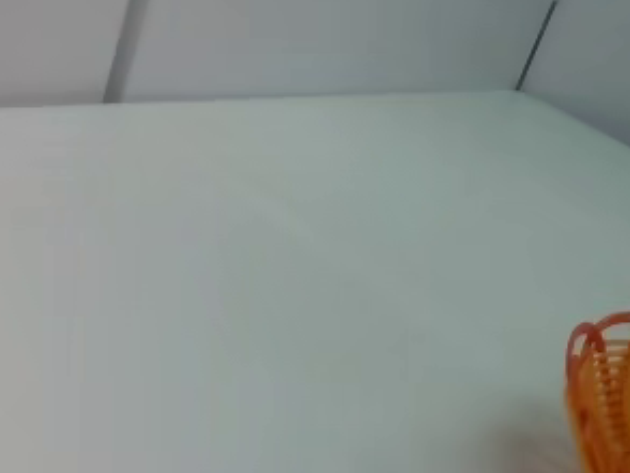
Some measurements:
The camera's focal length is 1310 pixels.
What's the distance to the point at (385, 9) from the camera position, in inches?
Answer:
About 29.4in.
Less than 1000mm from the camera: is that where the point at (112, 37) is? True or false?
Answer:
true
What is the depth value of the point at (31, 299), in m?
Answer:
Approximately 0.423m.
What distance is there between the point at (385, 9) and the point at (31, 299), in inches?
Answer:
About 14.9in, straight-line.
